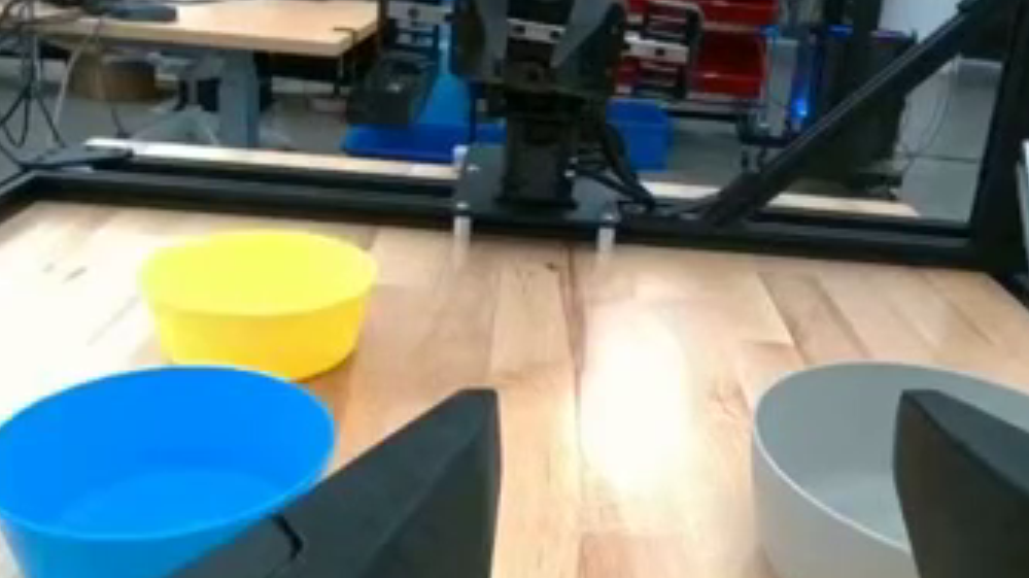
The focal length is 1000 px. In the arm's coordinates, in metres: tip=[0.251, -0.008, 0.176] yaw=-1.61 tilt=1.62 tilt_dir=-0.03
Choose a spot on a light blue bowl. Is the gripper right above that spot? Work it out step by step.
Light blue bowl: at (149, 480)
Spot straight below the gripper: below the image
Gap right in the image ≈ -0.182 m
Gap up in the image ≈ 0.261 m
Image right, in the arm's axes = (cos(yaw), sin(yaw)) = (cos(-1.61), sin(-1.61)) = (-0.039, -0.999)
Image up, in the arm's axes = (-sin(yaw), cos(yaw)) = (0.999, -0.039)
Move = gap right * image right + gap up * image up = -0.182 * (-0.039, -0.999) + 0.261 * (0.999, -0.039) = (0.268, 0.172) m
Target = tip + move = (0.251, -0.008) + (0.268, 0.172) = (0.519, 0.164) m
Length of the move = sqrt(0.268^2 + 0.172^2) = 0.318 m
Lined up (within 0.02 m)? 0.318 >= 0.02, so no
